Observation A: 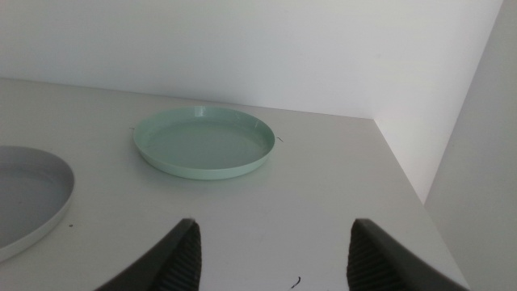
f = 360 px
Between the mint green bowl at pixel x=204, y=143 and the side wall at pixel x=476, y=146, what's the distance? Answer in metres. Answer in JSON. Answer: {"estimate_m": 0.430}
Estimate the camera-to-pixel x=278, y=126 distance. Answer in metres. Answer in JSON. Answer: {"estimate_m": 0.580}
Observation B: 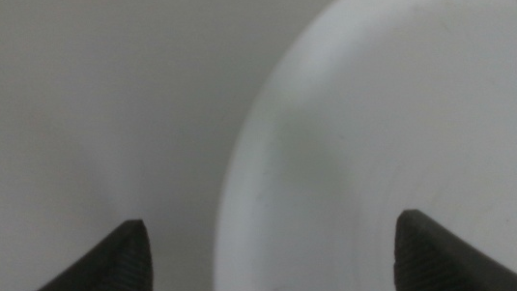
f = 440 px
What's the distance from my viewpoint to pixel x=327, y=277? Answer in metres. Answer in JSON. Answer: {"estimate_m": 0.152}
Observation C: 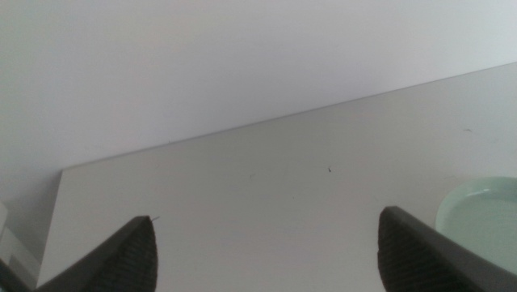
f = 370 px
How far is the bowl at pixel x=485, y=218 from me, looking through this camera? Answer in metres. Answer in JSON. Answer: {"estimate_m": 0.465}
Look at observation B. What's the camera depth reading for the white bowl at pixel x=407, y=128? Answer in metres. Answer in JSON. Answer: {"estimate_m": 0.161}
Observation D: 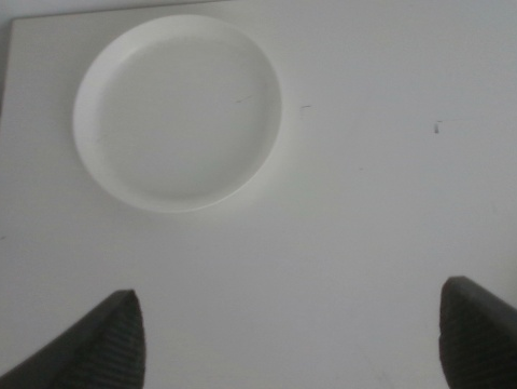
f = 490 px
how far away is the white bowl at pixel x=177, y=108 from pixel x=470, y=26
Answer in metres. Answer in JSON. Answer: {"estimate_m": 0.278}
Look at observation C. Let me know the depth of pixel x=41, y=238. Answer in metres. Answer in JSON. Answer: {"estimate_m": 0.677}
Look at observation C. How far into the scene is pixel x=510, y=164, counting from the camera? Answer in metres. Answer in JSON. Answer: {"estimate_m": 0.538}
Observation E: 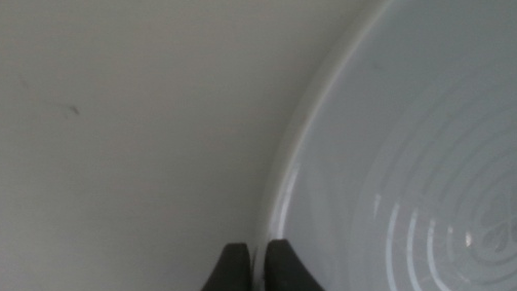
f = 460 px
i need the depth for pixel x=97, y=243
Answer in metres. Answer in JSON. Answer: {"estimate_m": 0.121}
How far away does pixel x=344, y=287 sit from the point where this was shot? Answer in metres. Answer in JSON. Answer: {"estimate_m": 0.138}
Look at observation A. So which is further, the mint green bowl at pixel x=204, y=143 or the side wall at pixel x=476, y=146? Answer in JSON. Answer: {"estimate": "side wall"}
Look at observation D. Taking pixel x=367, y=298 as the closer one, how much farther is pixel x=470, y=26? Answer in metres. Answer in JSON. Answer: {"estimate_m": 0.064}
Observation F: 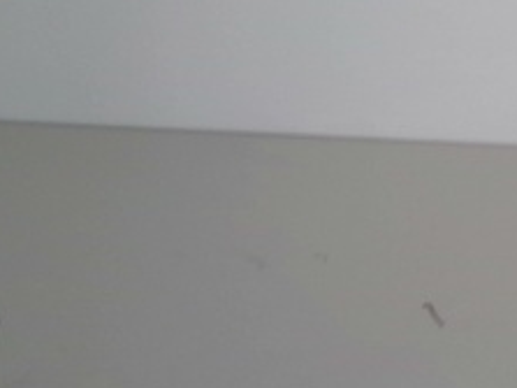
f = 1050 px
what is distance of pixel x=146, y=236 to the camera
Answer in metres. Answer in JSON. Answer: {"estimate_m": 0.556}
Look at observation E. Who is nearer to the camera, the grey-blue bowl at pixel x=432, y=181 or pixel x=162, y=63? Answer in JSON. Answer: {"estimate": "pixel x=162, y=63"}
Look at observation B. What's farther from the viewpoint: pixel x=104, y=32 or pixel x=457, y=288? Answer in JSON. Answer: {"estimate": "pixel x=104, y=32"}
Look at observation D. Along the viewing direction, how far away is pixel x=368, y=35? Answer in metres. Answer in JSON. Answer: {"estimate_m": 0.450}
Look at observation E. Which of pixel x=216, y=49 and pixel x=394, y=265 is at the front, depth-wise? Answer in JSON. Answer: {"estimate": "pixel x=216, y=49"}
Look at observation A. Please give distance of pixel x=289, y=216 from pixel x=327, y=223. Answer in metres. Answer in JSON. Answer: {"estimate_m": 0.039}
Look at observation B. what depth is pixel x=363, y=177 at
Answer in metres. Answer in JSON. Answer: {"estimate_m": 0.158}
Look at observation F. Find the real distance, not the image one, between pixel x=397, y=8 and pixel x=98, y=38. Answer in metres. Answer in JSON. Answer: {"estimate_m": 0.159}
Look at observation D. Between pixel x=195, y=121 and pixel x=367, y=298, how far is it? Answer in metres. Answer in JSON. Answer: {"estimate_m": 0.213}
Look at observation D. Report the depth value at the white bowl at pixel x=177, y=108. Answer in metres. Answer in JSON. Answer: {"estimate_m": 0.449}
